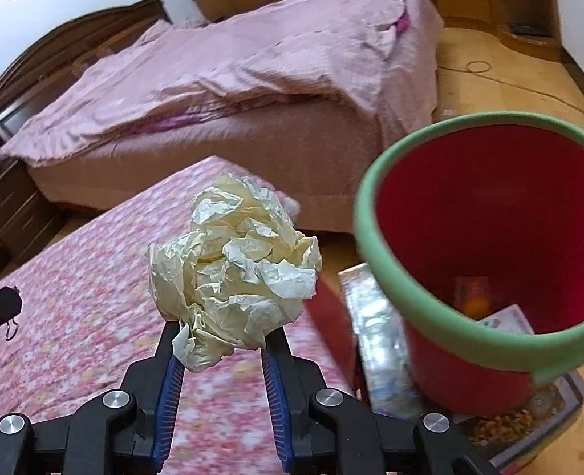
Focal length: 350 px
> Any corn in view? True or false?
False.
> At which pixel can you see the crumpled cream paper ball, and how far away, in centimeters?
x=234, y=273, 10.8 cm
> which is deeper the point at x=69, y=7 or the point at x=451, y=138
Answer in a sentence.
In terms of distance to the camera, between the point at x=69, y=7 and the point at x=451, y=138 the larger belongs to the point at x=69, y=7.
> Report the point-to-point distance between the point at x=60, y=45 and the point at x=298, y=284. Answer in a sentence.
The real-world distance between the point at x=60, y=45 and the point at x=298, y=284 is approximately 269.1 cm.
